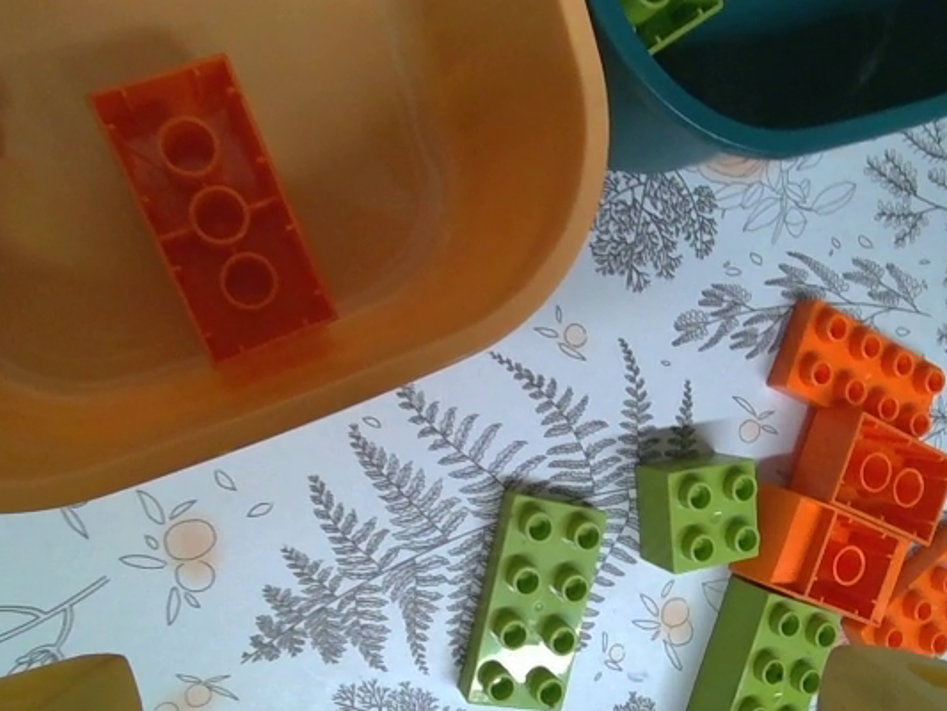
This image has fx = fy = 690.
Q1. Tell me how long the orange lego is, end to end. (in cm) No need to be exact. Answer in JSON.
A1. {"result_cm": 6}

Q2. The orange lego less wide than 4 centimeters? Answer in JSON.
A2. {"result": true}

Q3. Determine the distance from the orange lego at (214, 205) to the orange container at (480, 267). (in cm) No need to be exact. Answer in JSON.
A3. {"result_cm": 6}

